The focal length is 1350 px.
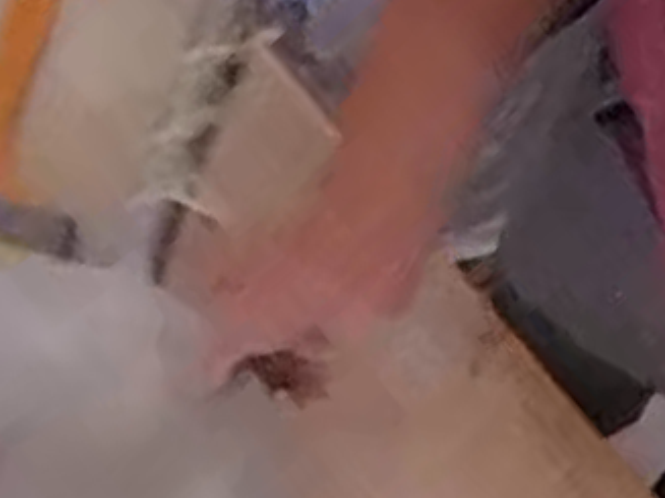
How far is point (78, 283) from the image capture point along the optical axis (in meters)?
0.689

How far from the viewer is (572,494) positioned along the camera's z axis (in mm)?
775

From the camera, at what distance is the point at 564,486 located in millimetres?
776

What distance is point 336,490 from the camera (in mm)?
762

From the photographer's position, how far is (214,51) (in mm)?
714

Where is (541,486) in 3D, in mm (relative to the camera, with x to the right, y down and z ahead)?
(122, 138, 776)

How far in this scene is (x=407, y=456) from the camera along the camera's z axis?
772 millimetres

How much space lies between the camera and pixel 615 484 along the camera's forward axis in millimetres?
773

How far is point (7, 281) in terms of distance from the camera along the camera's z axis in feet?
2.263

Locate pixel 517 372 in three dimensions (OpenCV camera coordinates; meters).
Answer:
(0.108, 0.072, 0.781)

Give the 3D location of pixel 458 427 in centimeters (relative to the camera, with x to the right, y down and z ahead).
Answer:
(7.3, 10.4, 77.7)

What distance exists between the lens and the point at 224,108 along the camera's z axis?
0.712m
